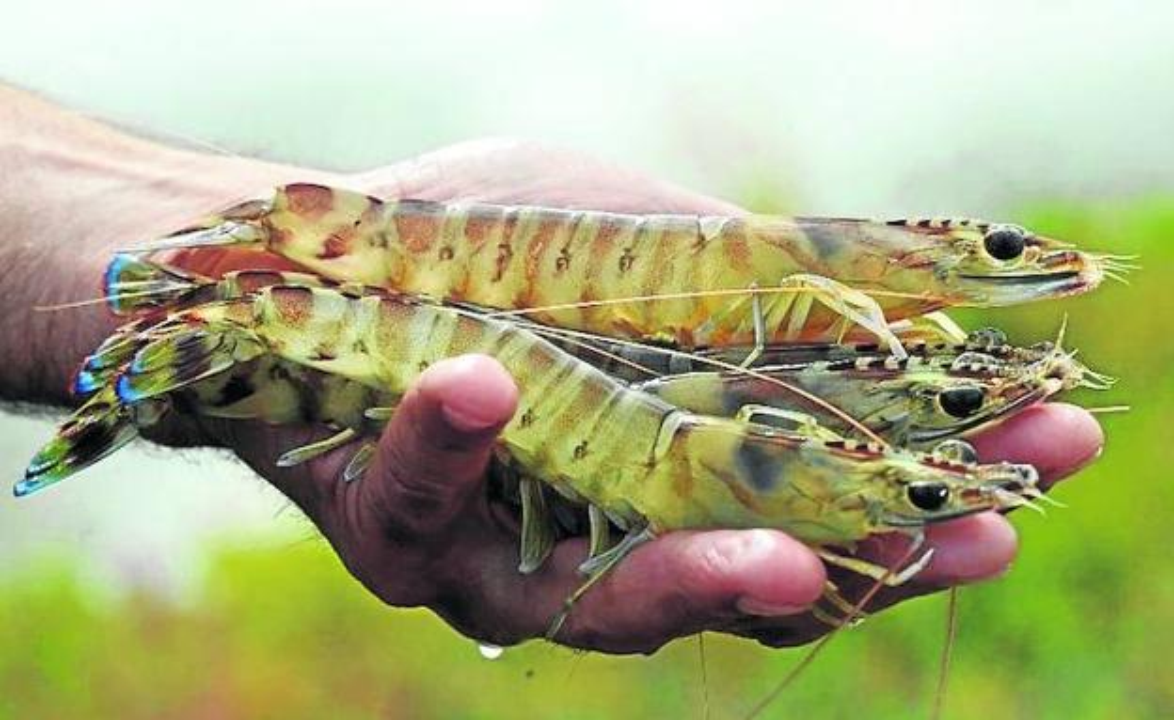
Measured across, the shrimp at pixel (657, 266) comes to 25 millimetres.
The physical length of the shrimp at pixel (657, 266) comes to roughly 205 millimetres.
Relative to the camera, the shrimp at pixel (657, 266) sits at a depth of 570 millimetres.
